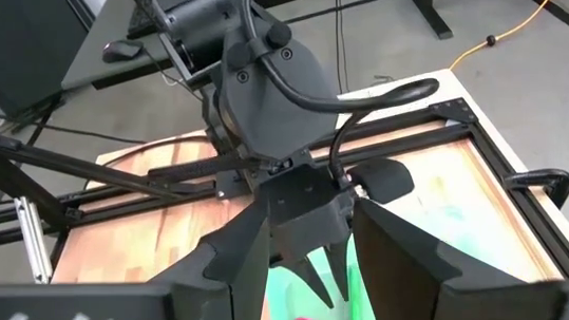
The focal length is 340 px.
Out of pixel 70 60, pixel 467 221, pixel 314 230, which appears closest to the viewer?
pixel 314 230

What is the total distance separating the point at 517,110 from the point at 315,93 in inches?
72.35

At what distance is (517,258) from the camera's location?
0.423 m

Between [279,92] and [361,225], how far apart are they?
117mm

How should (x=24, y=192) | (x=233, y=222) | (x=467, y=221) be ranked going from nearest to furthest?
(x=233, y=222) < (x=467, y=221) < (x=24, y=192)

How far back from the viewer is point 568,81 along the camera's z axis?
169.7 centimetres

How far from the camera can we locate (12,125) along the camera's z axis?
262.7 cm

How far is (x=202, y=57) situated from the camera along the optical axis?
0.249 m

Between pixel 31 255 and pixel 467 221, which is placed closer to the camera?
pixel 467 221

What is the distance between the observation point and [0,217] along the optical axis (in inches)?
26.31

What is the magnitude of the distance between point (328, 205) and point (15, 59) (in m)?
3.081

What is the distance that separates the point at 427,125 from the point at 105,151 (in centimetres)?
212.1

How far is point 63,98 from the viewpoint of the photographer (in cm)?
280.3

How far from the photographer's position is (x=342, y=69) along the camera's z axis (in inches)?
86.26

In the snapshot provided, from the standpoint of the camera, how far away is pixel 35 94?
264.5 cm

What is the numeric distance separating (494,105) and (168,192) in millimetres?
1713

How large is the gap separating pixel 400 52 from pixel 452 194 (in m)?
1.893

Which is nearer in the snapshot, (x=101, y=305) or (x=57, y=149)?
(x=101, y=305)

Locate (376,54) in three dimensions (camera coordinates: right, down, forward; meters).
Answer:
(0.598, -0.688, 2.213)

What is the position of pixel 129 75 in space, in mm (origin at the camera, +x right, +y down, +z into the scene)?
(-419, -228, 914)

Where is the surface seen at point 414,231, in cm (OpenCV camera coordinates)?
(3.1, 1.7, 8.1)

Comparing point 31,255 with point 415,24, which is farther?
point 415,24

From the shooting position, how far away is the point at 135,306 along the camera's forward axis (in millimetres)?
35
